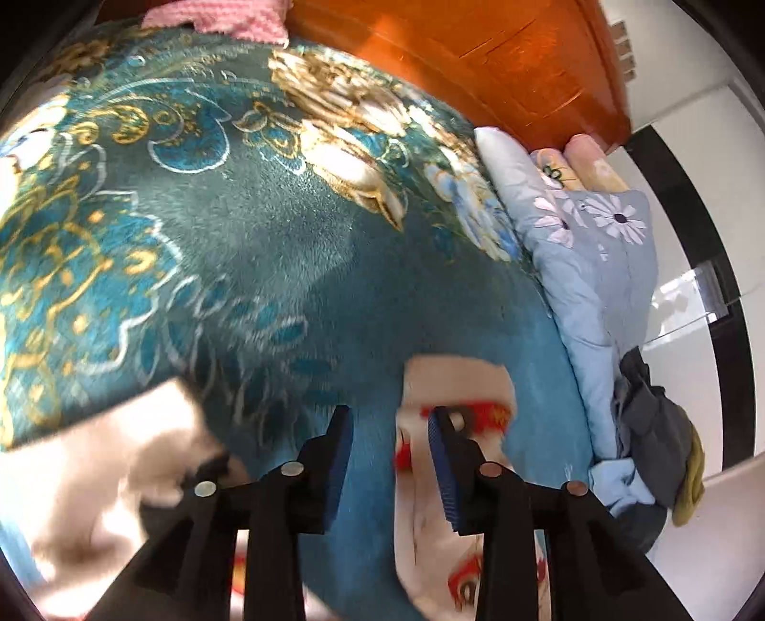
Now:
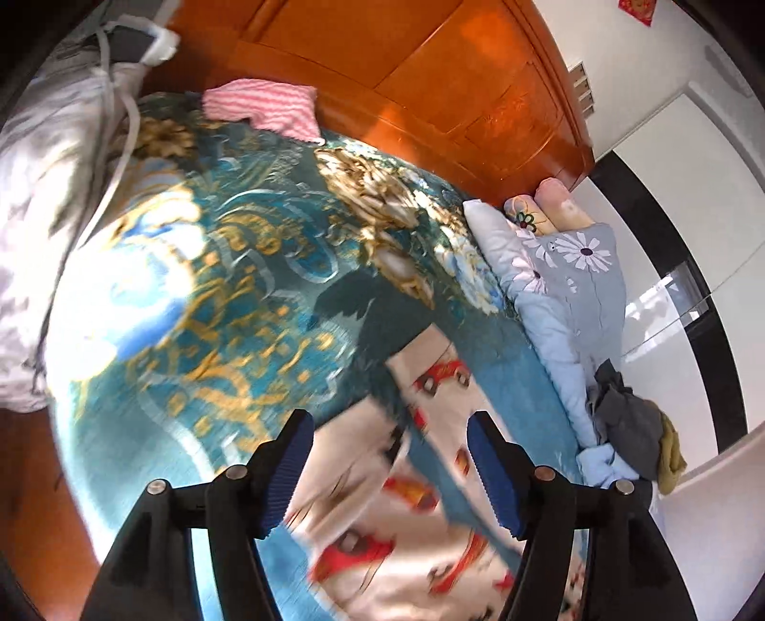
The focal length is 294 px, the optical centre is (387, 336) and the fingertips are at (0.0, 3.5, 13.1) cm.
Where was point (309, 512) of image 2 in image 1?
out of view
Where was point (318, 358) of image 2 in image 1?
[116, 291]
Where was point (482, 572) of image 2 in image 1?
out of view
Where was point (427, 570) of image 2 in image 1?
out of view
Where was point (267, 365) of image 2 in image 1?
[36, 302]
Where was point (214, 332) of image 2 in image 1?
[2, 259]
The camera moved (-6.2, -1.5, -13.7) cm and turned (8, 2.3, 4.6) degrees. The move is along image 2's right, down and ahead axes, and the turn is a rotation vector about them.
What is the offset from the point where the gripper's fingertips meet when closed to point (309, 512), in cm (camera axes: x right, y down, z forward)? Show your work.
Same point in image 1: out of view, so can't triangulate
Depth ≈ 14.5 cm
Right of the camera ≈ -4.5 cm
Down from the camera ≈ 10.3 cm
From the fingertips = (right, down, depth) - fingertips = (-4.5, 10.3, 14.5) - (0.0, 3.5, 13.1) = (-4.5, 6.8, 1.4) cm
Between the fingers? no
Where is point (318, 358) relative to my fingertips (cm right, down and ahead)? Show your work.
Same point in image 1: (116, 291)
Lens distortion: too large to triangulate
Depth ≈ 21.4 cm
Right of the camera ≈ -5.2 cm
Down from the camera ≈ 1.7 cm
From the fingertips = (right, down, depth) - fingertips = (-5.2, 1.7, 21.4) - (0.0, 3.5, 13.1) = (-5.2, -1.8, 8.3) cm
Between the fingers? no
